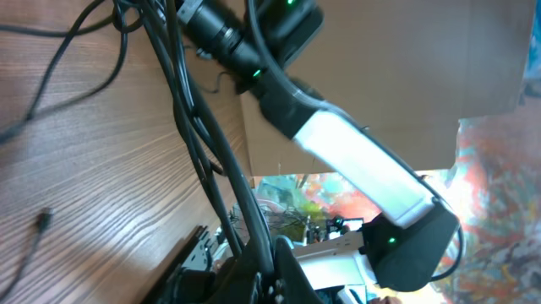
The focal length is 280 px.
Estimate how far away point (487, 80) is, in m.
0.74
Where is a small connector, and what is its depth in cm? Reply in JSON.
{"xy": [46, 215], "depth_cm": 29.4}
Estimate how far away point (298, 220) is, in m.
2.59
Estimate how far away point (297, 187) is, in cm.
252.2
